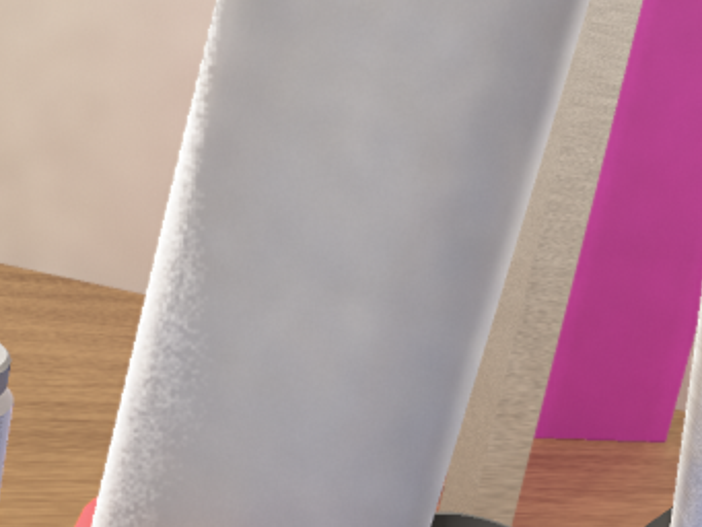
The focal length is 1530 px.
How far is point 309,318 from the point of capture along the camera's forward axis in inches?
12.92

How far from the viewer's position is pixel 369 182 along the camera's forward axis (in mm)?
322

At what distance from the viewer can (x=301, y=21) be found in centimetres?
31.9

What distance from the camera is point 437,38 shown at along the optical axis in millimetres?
316
